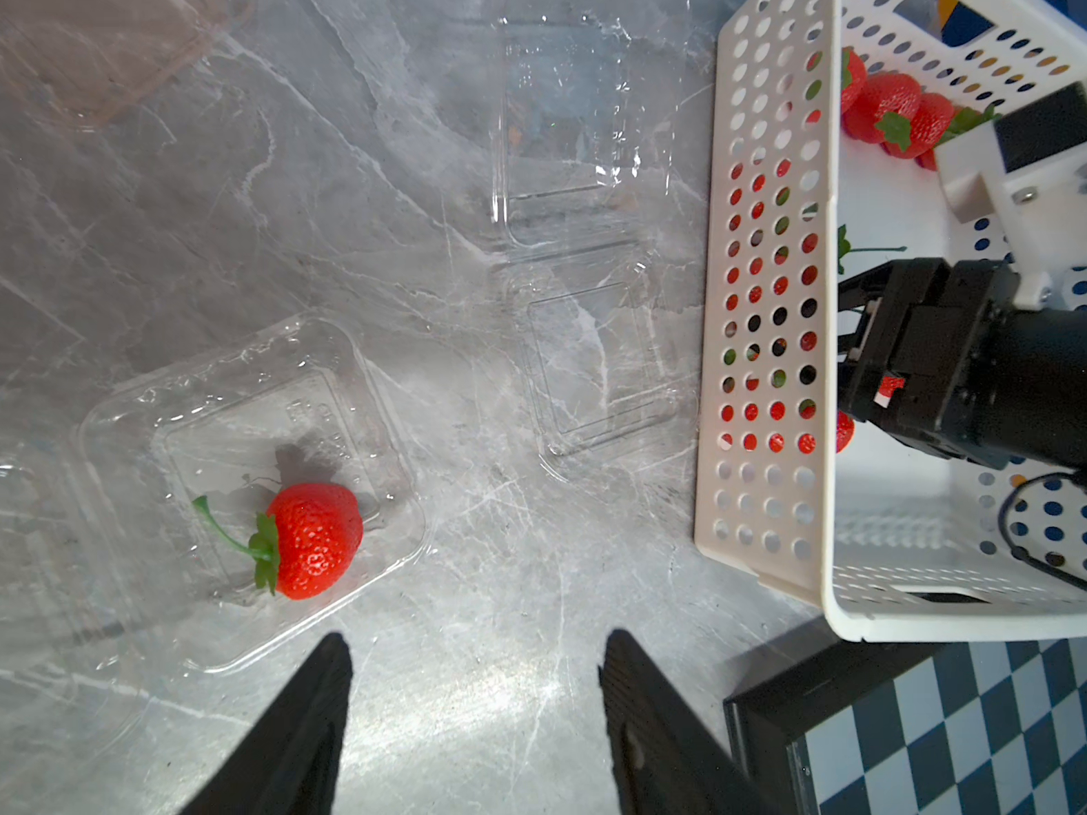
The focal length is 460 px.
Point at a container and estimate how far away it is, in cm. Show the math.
Pixel: (262, 417)
Endpoints: (192, 359), (310, 623)
Size in the image = √((310 − 192)² + (623 − 359)²) = 289 px
Actual size ≈ 11.7 cm
Depth = focal length × actual size ÷ size in the image = 460 × 11.7 ÷ 289 = 18.6 cm
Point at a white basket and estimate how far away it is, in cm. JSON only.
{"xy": [868, 529], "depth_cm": 31.7}
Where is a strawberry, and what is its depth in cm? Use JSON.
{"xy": [891, 93], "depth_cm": 29.8}
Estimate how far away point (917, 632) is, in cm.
20.2
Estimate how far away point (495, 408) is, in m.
0.237
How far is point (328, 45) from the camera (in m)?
0.222
